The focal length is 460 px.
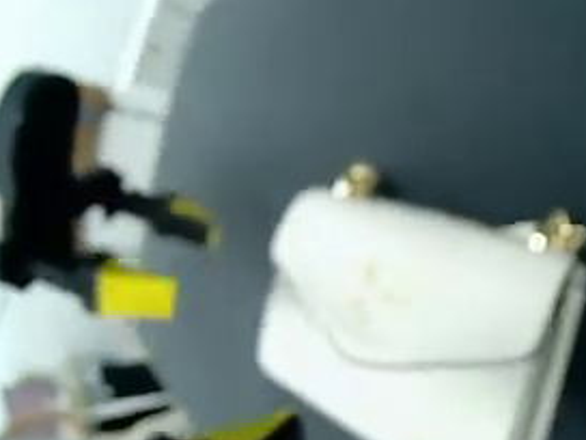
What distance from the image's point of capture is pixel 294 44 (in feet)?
1.694

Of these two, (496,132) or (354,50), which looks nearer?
(496,132)

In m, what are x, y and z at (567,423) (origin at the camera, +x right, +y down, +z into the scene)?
(0.144, 0.115, 0.202)

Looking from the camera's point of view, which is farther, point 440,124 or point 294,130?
point 294,130

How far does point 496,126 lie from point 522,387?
0.170m

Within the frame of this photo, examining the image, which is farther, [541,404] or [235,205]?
[235,205]

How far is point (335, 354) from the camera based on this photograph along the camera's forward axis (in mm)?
277

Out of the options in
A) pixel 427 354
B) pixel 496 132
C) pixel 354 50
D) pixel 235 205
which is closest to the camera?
pixel 427 354

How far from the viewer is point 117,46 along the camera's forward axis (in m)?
2.369

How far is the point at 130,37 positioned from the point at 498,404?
2.700 metres

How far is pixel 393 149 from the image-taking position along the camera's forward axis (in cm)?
34.8

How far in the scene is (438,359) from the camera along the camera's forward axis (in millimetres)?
213

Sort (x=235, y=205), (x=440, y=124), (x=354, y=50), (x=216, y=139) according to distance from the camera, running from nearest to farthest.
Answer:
(x=440, y=124) → (x=354, y=50) → (x=235, y=205) → (x=216, y=139)

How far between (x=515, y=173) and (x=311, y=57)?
29.2cm

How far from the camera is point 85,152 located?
2.044 metres

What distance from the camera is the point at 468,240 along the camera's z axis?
215 millimetres

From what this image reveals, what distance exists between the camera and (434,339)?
21.4 cm

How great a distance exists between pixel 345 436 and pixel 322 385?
0.105 meters

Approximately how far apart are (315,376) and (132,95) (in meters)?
2.396

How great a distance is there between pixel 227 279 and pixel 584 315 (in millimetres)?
430

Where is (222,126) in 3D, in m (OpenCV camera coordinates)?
(-0.105, -0.130, 0.643)

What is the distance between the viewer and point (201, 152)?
0.699 meters

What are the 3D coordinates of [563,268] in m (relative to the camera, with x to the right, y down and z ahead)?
(0.118, 0.021, 0.176)
